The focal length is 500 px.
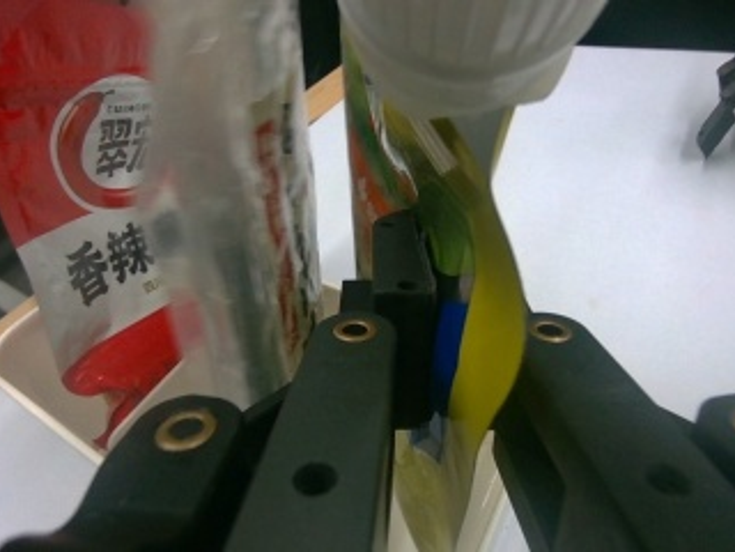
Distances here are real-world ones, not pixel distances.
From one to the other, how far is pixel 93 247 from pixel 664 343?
0.313 metres

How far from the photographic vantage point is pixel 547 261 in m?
0.353

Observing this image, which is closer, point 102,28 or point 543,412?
point 543,412

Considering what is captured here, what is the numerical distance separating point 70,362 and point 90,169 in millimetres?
86

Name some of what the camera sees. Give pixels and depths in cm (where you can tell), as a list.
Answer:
- yellow pouch (485, 311)
- red packet (79, 173): 22.6 cm
- ribbed cap (469, 47)

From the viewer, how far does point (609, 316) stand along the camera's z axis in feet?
1.016

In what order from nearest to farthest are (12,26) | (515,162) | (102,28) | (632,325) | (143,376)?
(12,26), (102,28), (143,376), (632,325), (515,162)

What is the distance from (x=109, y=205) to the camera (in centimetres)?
24.3

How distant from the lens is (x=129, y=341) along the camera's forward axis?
24.9cm

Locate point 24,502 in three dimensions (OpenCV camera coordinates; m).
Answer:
(-0.191, 0.126, 0.286)

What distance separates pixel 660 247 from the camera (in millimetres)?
345

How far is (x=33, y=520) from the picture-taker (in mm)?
277

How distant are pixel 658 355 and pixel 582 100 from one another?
33.7 centimetres

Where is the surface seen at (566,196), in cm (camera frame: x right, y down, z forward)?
(16.4, -6.6, 40.3)

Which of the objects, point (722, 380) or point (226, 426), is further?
point (722, 380)

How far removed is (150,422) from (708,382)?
0.298 m

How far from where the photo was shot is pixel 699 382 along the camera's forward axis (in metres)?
0.266

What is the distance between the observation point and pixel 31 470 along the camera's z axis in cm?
30.1
